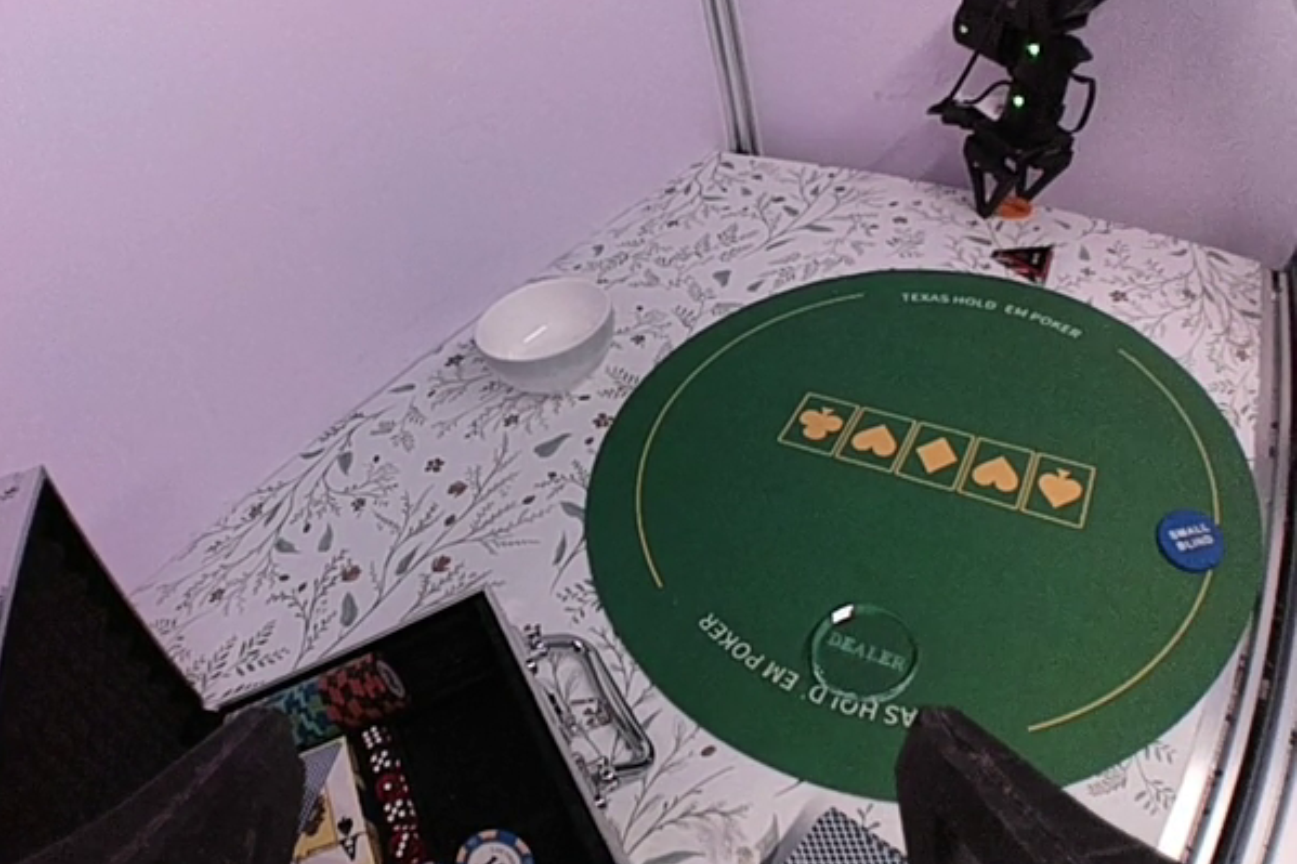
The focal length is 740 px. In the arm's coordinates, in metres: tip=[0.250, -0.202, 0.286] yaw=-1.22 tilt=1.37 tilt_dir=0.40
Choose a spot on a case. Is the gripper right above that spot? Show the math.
Case: at (48, 735)
Going straight down, the gripper lands: below the picture
Gap right in the picture ≈ -0.251 m
Gap up in the picture ≈ 0.044 m
Picture right, in the arm's axes = (cos(yaw), sin(yaw)) = (cos(-1.22), sin(-1.22)) = (0.344, -0.939)
Picture up, in the arm's axes = (-sin(yaw), cos(yaw)) = (0.939, 0.344)
Move = gap right · picture right + gap up · picture up = -0.251 · (0.344, -0.939) + 0.044 · (0.939, 0.344) = (-0.045, 0.251) m
Target = tip + move = (0.250, -0.202) + (-0.045, 0.251) = (0.205, 0.049) m
Length of the move = √((-0.045)² + 0.251²) = 0.255 m
Lined up (within 0.02 m)? 0.255 ≥ 0.02, so no
